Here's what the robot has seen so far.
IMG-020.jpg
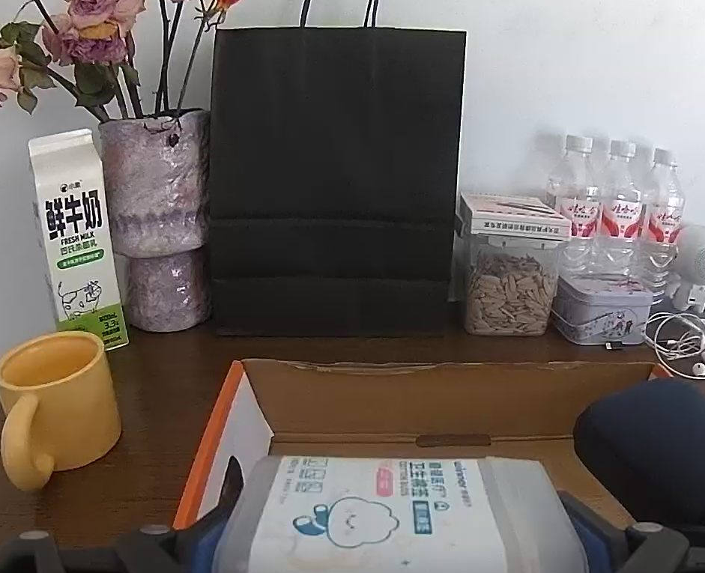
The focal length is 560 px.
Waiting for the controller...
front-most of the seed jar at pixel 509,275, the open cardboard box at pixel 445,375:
open cardboard box
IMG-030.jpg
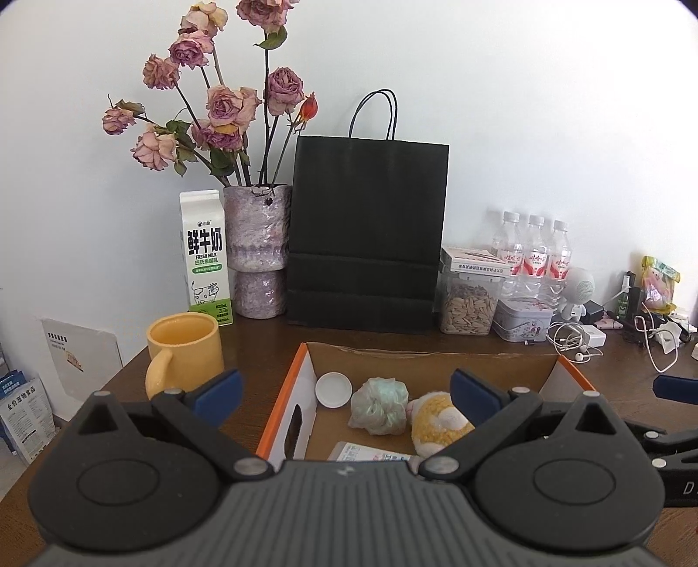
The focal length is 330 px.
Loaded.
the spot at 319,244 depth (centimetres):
53.7
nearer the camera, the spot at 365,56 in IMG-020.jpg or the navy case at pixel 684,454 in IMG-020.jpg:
navy case at pixel 684,454 in IMG-020.jpg
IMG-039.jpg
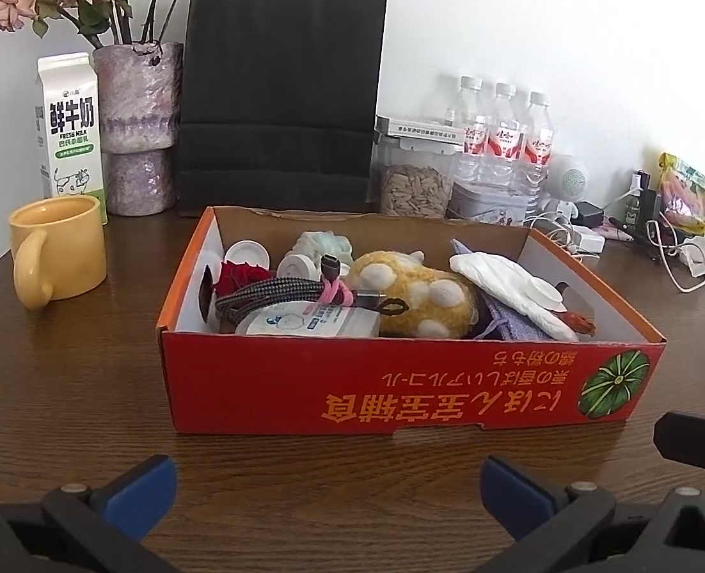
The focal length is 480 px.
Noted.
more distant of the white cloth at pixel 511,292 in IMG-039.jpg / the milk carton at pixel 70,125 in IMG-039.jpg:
milk carton
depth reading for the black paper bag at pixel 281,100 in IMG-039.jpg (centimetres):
58.1
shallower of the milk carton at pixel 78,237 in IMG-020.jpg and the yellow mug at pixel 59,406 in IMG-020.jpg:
yellow mug
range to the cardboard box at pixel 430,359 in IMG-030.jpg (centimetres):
35.9
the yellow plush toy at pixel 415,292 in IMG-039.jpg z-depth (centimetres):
33.8
